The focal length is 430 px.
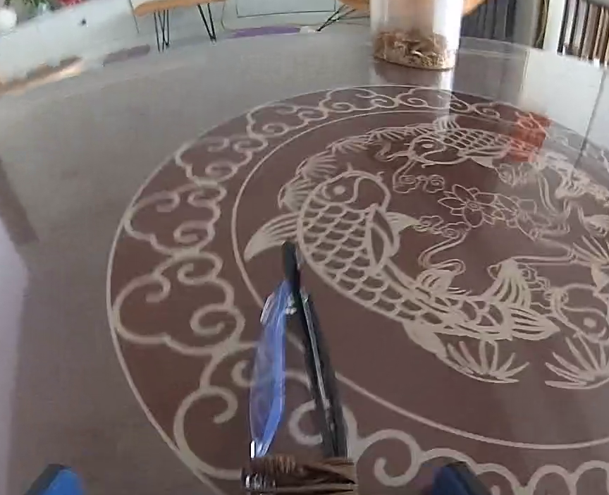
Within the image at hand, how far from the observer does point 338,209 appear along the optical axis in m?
0.210

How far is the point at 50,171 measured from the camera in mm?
260

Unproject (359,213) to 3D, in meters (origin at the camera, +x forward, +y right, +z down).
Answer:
(0.208, 0.026, -0.017)

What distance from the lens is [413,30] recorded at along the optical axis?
0.374 m

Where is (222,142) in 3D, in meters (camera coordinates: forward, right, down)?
(0.266, -0.049, -0.067)

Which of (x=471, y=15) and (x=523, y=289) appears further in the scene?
(x=471, y=15)

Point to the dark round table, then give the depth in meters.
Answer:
(37, 295), 0.173 meters

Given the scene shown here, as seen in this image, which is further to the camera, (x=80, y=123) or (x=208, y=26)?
(x=208, y=26)

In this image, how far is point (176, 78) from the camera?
373 mm

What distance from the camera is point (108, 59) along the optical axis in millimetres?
2202

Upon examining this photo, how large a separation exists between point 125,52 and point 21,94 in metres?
2.215

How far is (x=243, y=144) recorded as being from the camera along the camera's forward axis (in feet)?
0.858

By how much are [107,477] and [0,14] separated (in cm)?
300.6

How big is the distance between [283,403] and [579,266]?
0.159 metres

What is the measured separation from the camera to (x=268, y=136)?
0.269 metres

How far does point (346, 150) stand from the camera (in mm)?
253

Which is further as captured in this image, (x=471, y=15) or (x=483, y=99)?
(x=471, y=15)

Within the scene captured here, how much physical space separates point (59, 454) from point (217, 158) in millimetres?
182
